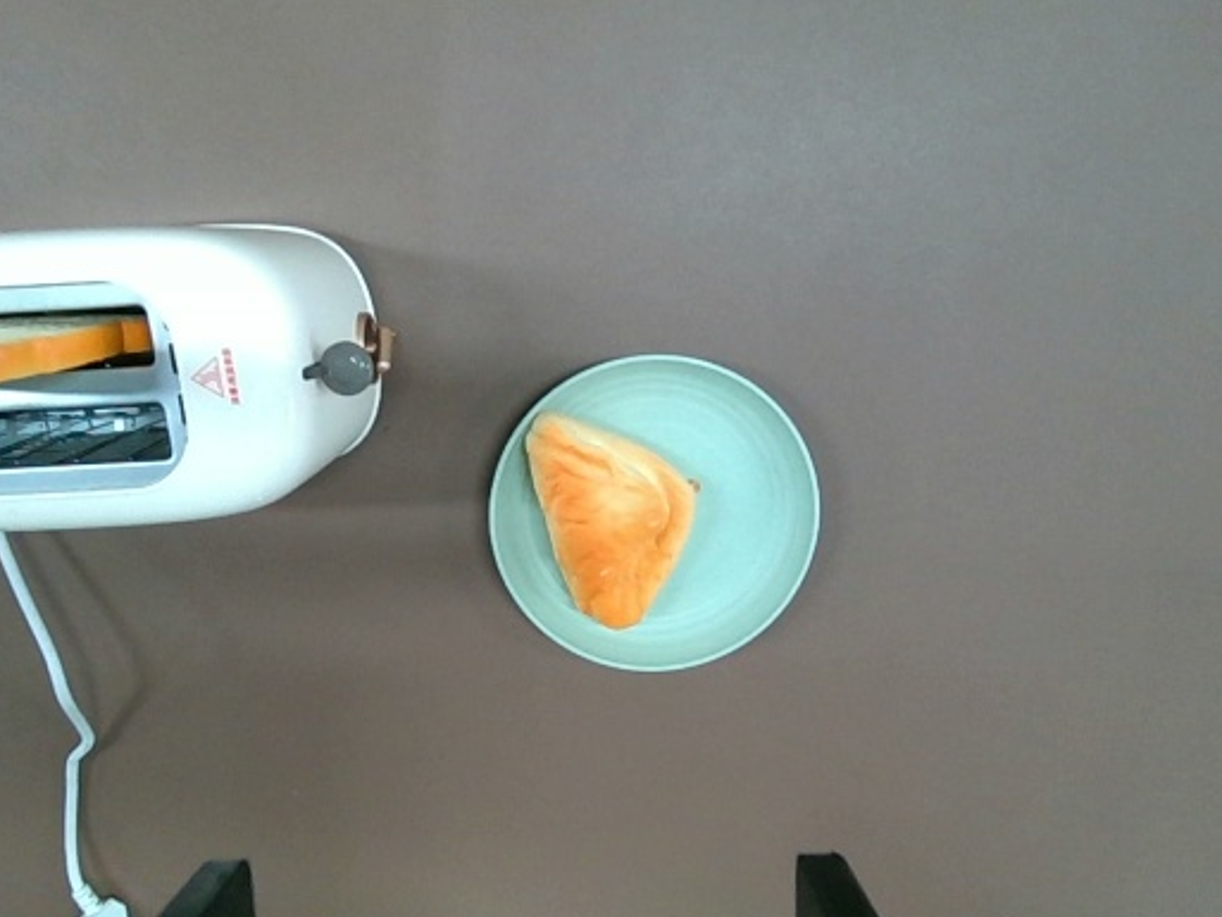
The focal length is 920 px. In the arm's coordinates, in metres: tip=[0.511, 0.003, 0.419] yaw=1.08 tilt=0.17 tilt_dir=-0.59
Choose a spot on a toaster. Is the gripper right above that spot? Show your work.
Toaster: at (272, 425)
Where the gripper would land: (588, 420)
Error right in the picture ≈ -0.136 m
Error up in the picture ≈ 0.027 m
Picture right, in the arm's axes = (cos(yaw), sin(yaw)) = (cos(1.08), sin(1.08)) = (0.471, 0.882)
Picture up, in the arm's axes = (-sin(yaw), cos(yaw)) = (-0.882, 0.471)
Move = error right · picture right + error up · picture up = -0.136 · (0.471, 0.882) + 0.027 · (-0.882, 0.471) = (-0.088, -0.107) m
New position = tip + move = (0.511, 0.003) + (-0.088, -0.107) = (0.423, -0.104) m
Length of the move = √((-0.088)² + (-0.107)²) = 0.139 m
Lined up (within 0.02 m)? 0.139 ≥ 0.02, so no
